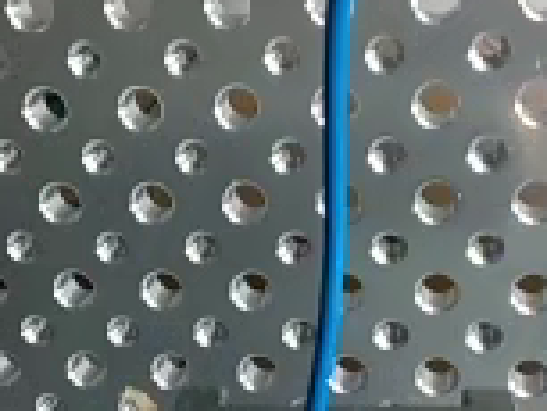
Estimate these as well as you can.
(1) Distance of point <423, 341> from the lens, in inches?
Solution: Maybe 9.1 inches.
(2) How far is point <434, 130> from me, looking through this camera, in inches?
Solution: Close to 8.5 inches.
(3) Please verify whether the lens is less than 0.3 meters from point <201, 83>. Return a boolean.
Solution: true
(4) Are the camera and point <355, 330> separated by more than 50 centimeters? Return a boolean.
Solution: false
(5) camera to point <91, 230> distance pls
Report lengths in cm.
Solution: Depth: 23.5 centimeters.
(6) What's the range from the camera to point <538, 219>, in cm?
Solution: I'd estimate 21.8 centimeters.
